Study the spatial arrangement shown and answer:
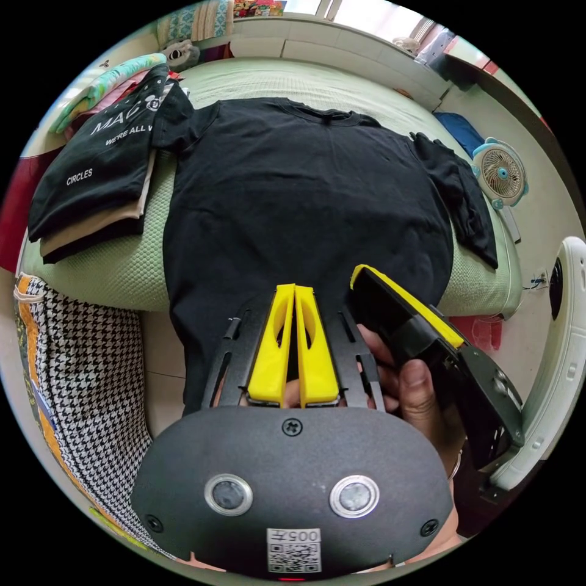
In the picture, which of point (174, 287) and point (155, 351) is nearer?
point (174, 287)

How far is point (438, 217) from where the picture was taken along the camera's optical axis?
276mm

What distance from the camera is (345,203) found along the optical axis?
9.85 inches

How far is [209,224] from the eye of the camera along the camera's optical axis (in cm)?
22.2

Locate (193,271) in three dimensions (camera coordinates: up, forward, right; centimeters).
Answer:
(3.6, 21.2, -14.5)

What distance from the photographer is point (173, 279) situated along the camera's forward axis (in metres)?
0.205

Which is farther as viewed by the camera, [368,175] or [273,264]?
[368,175]

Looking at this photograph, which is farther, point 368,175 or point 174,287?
point 368,175

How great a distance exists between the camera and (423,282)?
9.77 inches

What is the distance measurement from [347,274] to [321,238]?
6.4 cm

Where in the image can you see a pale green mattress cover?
[110,274]

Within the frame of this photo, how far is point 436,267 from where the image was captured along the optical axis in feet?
0.861

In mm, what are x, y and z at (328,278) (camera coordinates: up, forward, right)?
(27, 232, 43)

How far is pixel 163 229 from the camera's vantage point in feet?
0.708

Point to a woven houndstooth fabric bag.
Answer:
(85, 390)

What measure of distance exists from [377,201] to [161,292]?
40.6 centimetres

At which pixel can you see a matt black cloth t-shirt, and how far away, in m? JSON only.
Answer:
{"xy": [305, 195], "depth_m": 0.245}

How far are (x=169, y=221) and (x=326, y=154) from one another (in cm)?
32.0

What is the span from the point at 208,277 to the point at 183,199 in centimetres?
14.9

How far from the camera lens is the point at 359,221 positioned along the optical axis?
248 millimetres
